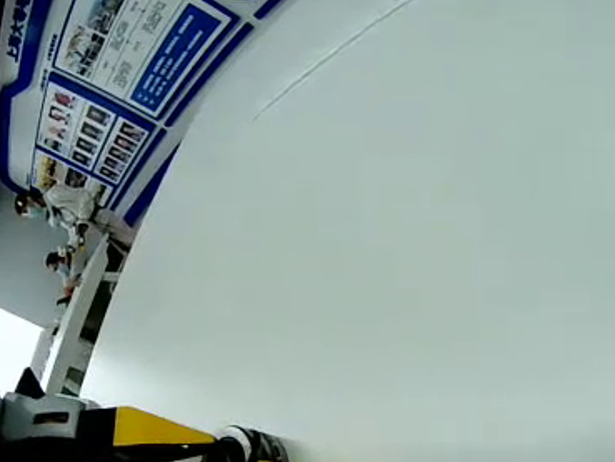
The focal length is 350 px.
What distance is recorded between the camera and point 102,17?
174.8 cm

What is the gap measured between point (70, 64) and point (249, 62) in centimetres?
223.6

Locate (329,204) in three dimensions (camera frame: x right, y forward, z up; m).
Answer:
(0.012, 0.198, 0.015)

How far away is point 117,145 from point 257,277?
3.111 metres

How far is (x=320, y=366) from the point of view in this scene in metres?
0.137

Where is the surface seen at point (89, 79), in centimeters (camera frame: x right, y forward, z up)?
(-157.4, 215.9, 126.4)

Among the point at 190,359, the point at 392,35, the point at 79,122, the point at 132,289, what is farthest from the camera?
the point at 79,122

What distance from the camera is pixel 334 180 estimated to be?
207 mm

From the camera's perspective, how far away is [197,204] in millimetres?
424

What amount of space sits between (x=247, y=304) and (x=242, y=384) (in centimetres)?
5.3

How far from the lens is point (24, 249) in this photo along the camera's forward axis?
10.645 feet

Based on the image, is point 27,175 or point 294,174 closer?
point 294,174

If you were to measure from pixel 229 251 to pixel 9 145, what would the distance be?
157.40 inches

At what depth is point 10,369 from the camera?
8.674 ft

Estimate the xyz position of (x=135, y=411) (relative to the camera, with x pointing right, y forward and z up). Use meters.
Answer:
(-0.074, 0.125, -0.077)

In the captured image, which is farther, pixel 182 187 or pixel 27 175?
pixel 27 175

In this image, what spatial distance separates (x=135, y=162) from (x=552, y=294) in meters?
3.332

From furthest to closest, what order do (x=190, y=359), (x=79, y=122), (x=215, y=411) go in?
(x=79, y=122) > (x=190, y=359) > (x=215, y=411)

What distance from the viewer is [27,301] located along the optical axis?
3079 millimetres

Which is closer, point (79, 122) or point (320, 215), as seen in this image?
point (320, 215)

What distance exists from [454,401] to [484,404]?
0.010 meters

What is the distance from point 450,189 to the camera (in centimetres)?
13.6

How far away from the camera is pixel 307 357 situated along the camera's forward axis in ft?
0.478
